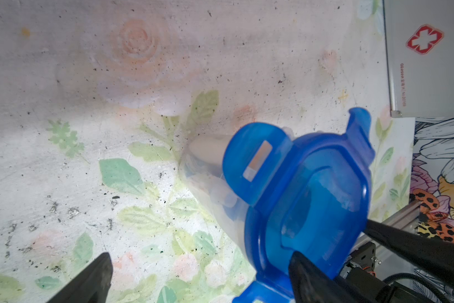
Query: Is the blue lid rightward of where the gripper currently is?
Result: yep
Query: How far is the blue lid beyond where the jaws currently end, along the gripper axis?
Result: Estimated 0.023 m.
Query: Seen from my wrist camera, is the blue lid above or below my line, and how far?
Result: Shift 0.044 m up to line up.
